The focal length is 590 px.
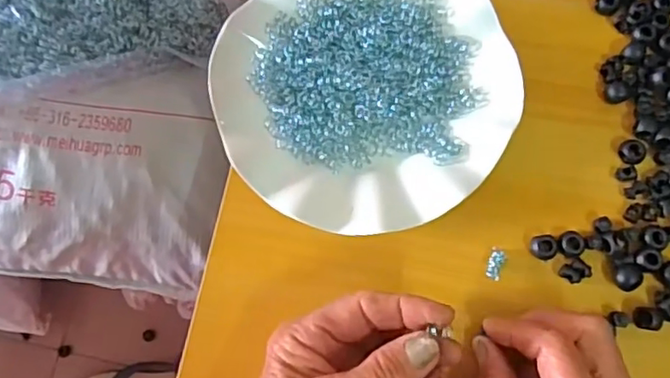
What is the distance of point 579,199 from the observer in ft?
1.180

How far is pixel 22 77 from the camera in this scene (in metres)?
0.442

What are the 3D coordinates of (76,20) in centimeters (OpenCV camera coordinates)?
(-19.1, -12.6, 44.1)

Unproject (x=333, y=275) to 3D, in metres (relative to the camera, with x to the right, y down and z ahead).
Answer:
(0.000, 0.052, 0.373)

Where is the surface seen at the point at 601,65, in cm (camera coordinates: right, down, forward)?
(17.5, -8.1, 37.1)

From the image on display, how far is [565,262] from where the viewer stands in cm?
35.3

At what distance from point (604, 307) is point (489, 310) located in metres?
0.068

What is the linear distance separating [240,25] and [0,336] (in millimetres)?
682

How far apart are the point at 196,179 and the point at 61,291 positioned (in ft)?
1.586

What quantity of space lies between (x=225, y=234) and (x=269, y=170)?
0.050 m

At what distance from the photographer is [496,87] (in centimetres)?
35.8

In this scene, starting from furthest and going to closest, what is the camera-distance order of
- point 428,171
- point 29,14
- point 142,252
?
point 142,252
point 29,14
point 428,171

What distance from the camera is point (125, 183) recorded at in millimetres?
479

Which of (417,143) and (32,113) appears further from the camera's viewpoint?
(32,113)

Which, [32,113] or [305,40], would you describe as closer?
[305,40]

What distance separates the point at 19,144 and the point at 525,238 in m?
0.378

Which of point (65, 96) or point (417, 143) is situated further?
point (65, 96)

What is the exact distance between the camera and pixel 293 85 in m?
0.370

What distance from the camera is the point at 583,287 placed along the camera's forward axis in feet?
1.154

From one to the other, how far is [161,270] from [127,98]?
15.0 cm

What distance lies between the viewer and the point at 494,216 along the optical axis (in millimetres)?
362

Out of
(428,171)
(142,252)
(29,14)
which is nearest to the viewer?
(428,171)

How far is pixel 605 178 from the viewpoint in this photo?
1.185 feet
